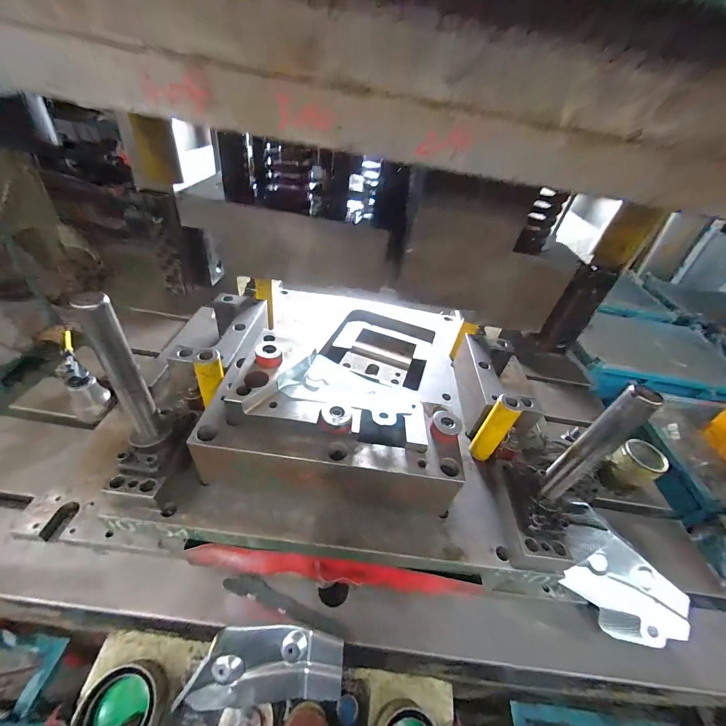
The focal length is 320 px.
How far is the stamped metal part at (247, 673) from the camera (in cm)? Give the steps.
Endpoints: (173, 701), (341, 694)
Real size: about 23.2 cm
Apparent size = sqrt((341 - 173)^2 + (701 - 694)^2) = 168 px
Depth = focal length * real size / apparent size = 320 * 23.2 / 168 = 44.2 cm
